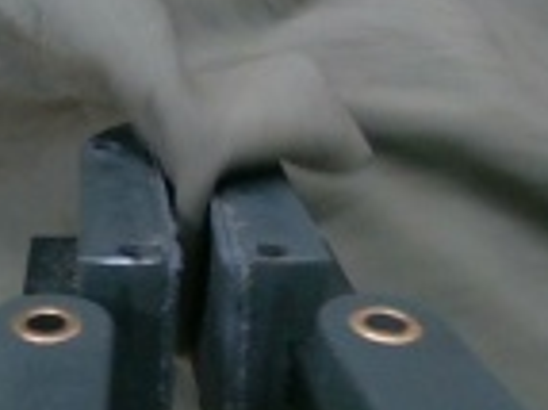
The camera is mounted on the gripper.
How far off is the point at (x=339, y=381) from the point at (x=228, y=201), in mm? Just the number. 27
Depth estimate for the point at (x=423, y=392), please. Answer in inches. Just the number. 2.7
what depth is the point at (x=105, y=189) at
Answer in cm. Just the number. 8.9
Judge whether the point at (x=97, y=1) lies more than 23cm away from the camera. No
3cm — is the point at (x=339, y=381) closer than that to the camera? No
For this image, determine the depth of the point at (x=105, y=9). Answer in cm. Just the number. 10.2
